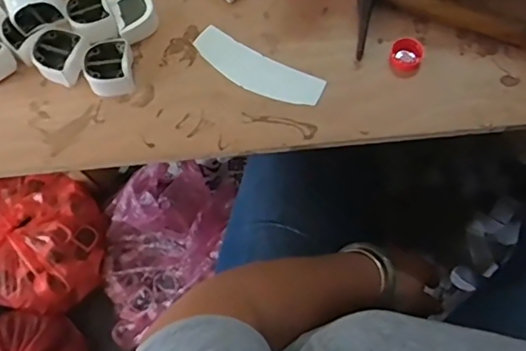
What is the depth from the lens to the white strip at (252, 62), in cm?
53.2
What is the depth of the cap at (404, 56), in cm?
51.4
